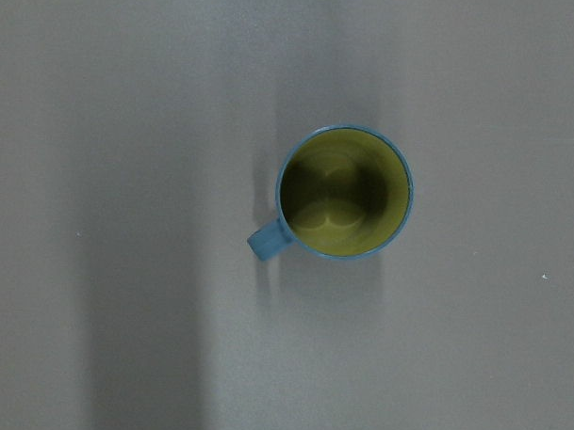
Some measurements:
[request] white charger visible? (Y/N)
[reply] N
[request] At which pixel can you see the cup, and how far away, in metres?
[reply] <344, 193>, 0.358 meters
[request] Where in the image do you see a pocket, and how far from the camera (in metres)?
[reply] Not in this picture
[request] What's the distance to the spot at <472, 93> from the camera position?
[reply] Roughly 0.362 meters
